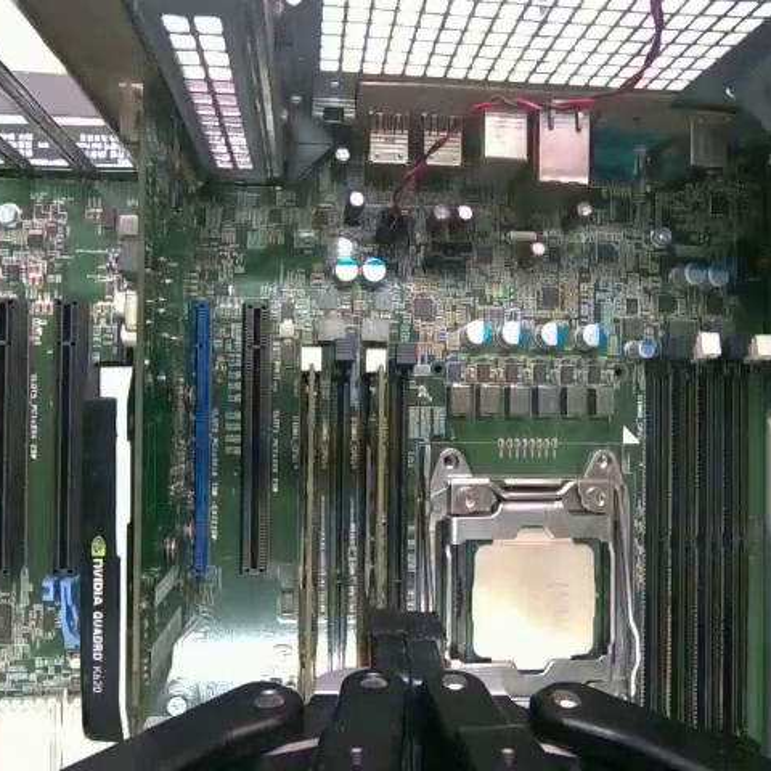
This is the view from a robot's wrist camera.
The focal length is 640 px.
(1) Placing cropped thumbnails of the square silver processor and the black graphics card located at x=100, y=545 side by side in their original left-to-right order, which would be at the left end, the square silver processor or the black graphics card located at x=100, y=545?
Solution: the black graphics card
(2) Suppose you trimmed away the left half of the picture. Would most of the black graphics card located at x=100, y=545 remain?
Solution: no
